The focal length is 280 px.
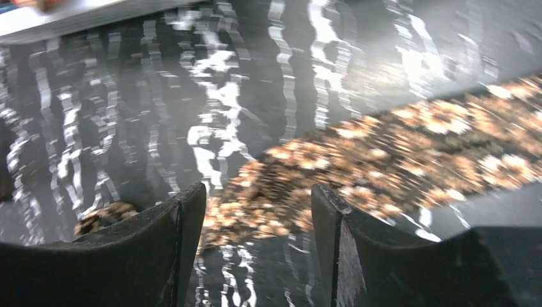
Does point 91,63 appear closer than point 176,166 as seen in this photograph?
No

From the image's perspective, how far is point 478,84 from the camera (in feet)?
0.617

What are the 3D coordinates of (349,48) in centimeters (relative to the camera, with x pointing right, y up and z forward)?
(6.0, 8.4, 21.4)

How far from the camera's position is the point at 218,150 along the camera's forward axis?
0.879 feet

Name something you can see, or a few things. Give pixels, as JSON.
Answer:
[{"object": "tie", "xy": [383, 153]}]

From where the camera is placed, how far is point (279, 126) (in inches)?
9.56

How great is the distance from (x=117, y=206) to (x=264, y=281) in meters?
0.192

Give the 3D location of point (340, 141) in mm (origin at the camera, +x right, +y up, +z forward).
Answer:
(55, 12, 220)

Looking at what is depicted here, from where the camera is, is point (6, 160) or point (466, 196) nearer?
point (466, 196)

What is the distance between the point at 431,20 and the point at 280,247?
217 millimetres

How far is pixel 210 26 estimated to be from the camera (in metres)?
0.254

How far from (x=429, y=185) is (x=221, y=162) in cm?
17.7

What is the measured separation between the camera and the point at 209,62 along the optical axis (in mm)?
259

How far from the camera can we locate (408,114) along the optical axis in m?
0.205

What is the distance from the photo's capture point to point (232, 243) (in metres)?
0.276

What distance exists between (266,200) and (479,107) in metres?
0.177

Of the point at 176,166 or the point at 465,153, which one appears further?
the point at 176,166

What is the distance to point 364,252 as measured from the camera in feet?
0.229
